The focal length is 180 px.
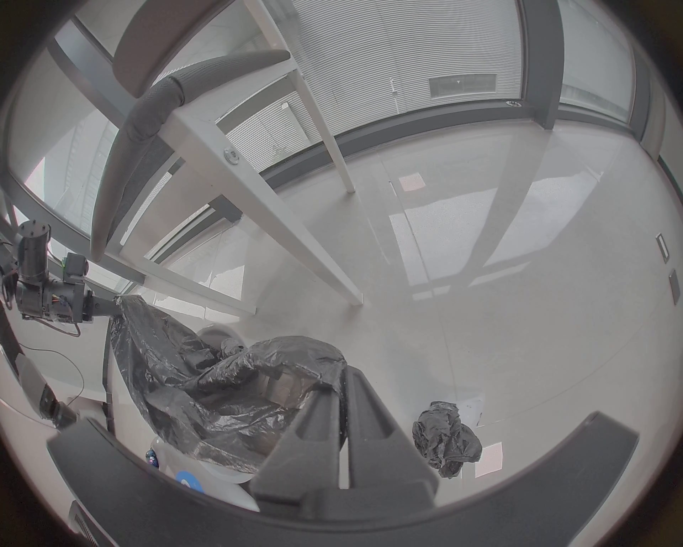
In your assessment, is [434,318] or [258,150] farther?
[258,150]

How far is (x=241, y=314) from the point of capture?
0.525 metres

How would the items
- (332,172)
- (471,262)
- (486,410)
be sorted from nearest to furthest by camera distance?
(486,410) < (471,262) < (332,172)

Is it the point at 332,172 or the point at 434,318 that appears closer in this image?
the point at 434,318

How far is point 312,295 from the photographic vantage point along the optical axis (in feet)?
1.484

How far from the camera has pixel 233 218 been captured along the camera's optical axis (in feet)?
2.484

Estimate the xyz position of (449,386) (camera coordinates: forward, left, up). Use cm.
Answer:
(27.5, -20.4, -20.7)

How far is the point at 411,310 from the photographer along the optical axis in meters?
0.360

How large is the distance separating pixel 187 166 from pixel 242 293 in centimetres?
53.0

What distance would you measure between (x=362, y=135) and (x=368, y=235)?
1.373 feet

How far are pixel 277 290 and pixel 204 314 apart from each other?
0.380 metres

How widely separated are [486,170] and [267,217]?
59.3 centimetres

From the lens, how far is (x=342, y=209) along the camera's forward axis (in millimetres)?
540

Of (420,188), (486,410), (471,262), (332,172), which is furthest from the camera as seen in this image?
(332,172)

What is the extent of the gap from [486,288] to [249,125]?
0.889 meters

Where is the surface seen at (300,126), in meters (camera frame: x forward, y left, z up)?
(0.575, 0.147, 0.559)

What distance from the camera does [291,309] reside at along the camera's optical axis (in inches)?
18.08

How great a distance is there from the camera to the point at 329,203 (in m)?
0.573

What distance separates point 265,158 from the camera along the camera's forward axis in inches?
26.10

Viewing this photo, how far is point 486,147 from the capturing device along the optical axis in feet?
1.358

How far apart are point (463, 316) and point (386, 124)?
0.676m

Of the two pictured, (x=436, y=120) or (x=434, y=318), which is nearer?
(x=434, y=318)

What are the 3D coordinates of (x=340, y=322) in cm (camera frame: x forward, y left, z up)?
(40.0, -0.3, -10.8)
